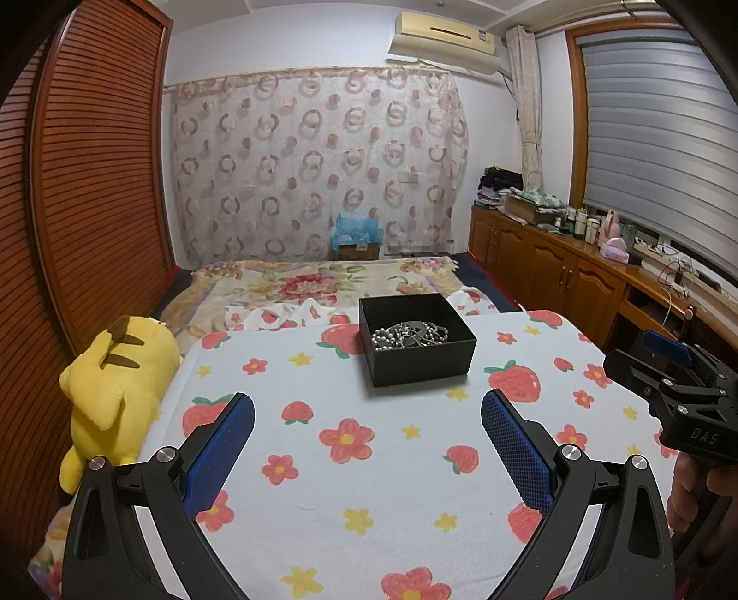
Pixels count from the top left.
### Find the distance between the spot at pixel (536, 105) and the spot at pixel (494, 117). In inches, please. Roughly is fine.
17

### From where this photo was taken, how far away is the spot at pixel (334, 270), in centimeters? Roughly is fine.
138

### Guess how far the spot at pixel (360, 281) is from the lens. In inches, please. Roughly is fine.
51

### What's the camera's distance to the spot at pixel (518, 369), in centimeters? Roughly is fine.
36

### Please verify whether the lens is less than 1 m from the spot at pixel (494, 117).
No.

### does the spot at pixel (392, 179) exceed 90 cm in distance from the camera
Yes.

